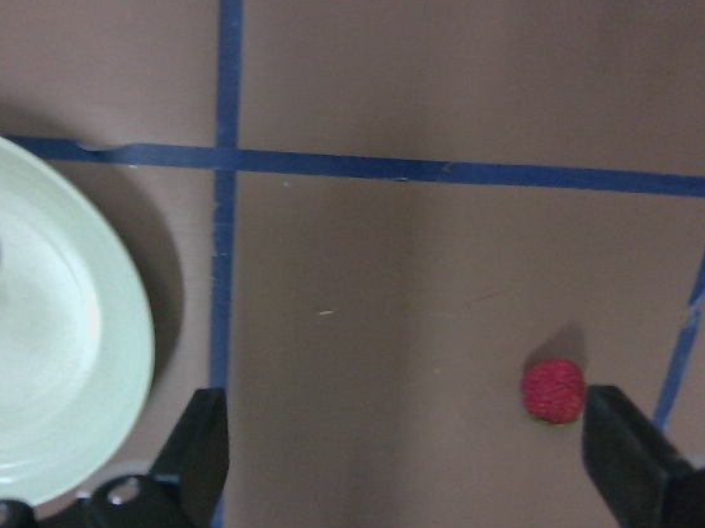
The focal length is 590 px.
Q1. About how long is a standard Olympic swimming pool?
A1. An Olympic swimming pool is 50 metres long.

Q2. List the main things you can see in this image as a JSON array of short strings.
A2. ["pale round plate", "small red berry-like object", "blue tape lines", "brown surface", "dark gripper fingers"]

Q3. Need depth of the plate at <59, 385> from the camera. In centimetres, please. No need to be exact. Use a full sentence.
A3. Along the camera's viewing axis, the plate at <59, 385> is 29 cm out.

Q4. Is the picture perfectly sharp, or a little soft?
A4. It is a little soft, with fine details slightly blurred.

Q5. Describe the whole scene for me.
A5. A robot gripper's dark fingers reach in from the bottom of the view over a brown surface marked with lines of blue tape. A pale round dish is partly in view on the left, and a small, bumpy red object that looks like a raspberry sits on the right near one of the fingers.

